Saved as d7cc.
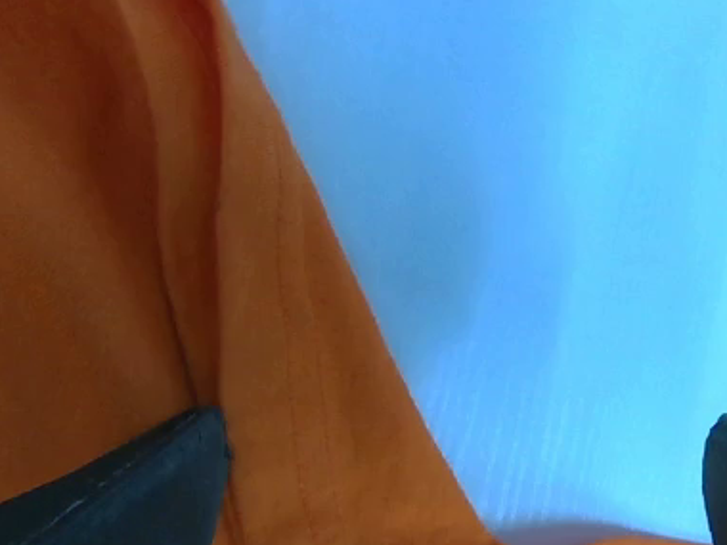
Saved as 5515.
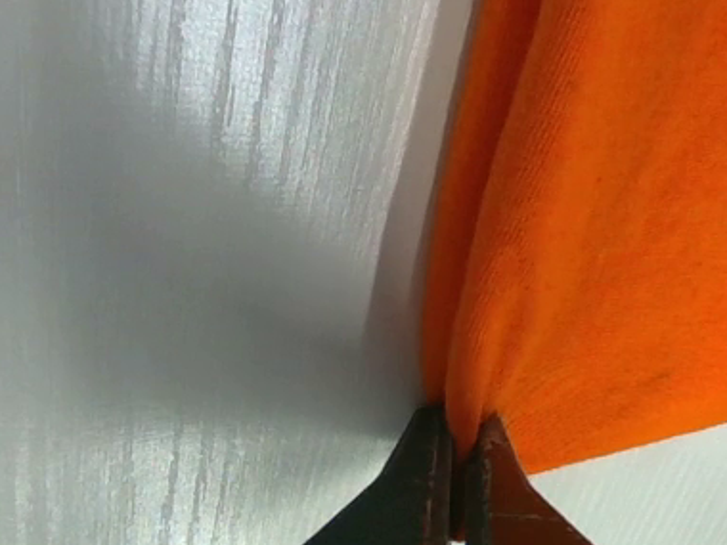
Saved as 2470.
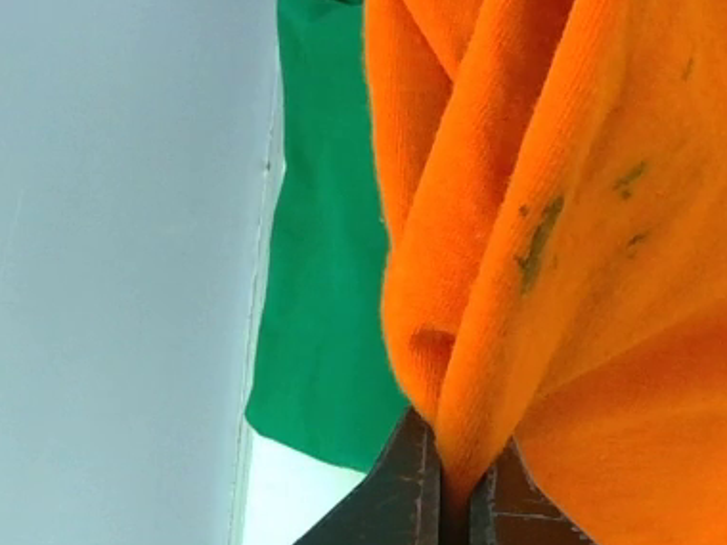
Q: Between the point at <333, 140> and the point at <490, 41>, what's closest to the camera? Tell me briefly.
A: Looks like the point at <490, 41>.
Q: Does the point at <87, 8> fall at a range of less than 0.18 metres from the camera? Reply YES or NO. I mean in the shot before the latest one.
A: YES
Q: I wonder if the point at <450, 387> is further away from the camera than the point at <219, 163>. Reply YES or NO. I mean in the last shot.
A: NO
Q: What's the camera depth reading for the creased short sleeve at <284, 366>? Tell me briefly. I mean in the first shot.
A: 0.157 metres, roughly.
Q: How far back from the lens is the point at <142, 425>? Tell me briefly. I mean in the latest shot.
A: Around 0.464 metres.
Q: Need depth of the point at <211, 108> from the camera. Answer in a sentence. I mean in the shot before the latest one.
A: It's 0.099 metres away.
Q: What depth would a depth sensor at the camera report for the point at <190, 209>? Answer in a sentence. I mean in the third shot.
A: I'd estimate 0.465 metres.
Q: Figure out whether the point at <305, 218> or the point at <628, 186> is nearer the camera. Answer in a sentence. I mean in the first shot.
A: The point at <305, 218> is nearer the lens.
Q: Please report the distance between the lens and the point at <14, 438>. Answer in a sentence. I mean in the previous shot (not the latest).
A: It's 0.109 metres away.
